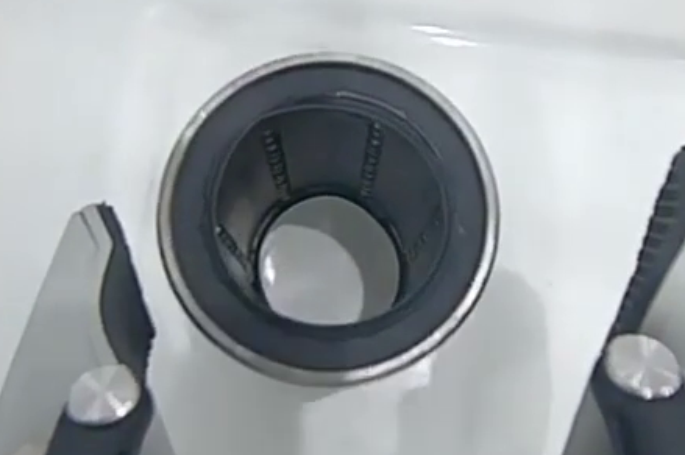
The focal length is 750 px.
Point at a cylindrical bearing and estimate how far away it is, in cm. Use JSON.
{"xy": [347, 156], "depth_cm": 13.8}
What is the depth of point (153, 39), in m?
0.189
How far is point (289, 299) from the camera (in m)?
0.179
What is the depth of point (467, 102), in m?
0.193
